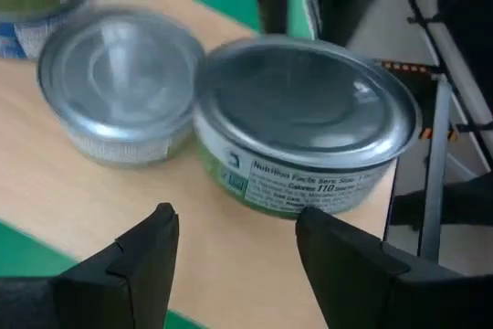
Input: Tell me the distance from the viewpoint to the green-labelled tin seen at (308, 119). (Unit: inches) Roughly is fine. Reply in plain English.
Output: The range from the camera to the green-labelled tin seen at (308, 119) is 4 inches.
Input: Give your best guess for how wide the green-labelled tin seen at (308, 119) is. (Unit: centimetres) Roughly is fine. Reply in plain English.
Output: A gripper closing on the green-labelled tin seen at (308, 119) needs an opening of about 7 centimetres.
